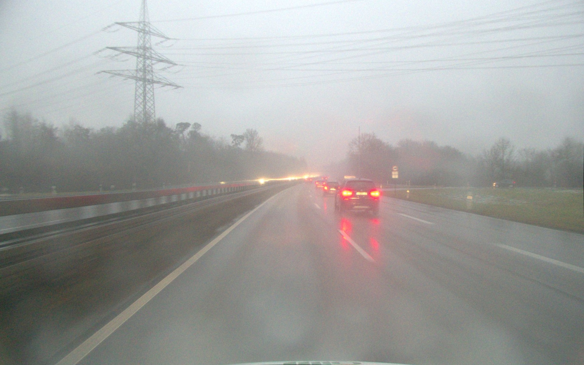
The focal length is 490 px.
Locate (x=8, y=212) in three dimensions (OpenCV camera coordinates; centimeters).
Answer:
(-342, 37, 582)

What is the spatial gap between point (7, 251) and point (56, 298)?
796 millimetres

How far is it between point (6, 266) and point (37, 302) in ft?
1.90

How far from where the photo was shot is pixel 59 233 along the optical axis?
7.95 meters

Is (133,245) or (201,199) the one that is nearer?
(133,245)

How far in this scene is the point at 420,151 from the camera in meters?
51.8

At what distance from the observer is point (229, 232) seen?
1429 centimetres

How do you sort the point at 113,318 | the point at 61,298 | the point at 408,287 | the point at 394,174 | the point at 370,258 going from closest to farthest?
the point at 113,318, the point at 61,298, the point at 408,287, the point at 370,258, the point at 394,174

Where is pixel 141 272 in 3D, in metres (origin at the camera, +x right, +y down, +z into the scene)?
(-2.46, 1.41, 7.79)

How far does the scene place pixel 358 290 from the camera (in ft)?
22.8

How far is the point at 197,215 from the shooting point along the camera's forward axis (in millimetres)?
19072

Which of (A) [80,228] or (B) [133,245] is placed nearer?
(A) [80,228]

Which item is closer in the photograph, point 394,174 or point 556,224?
point 556,224

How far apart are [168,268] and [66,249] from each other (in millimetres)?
2005

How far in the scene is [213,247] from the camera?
36.4 feet

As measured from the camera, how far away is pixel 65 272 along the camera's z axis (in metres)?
7.72

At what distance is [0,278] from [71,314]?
2.83 feet

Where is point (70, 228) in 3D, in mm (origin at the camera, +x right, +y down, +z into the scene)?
(-3728, 775, 8102)

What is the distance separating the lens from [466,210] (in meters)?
28.5

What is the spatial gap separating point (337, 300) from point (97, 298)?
305 cm

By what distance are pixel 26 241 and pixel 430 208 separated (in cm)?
4836

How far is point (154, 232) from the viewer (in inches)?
571

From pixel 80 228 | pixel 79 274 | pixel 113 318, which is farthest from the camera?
pixel 80 228
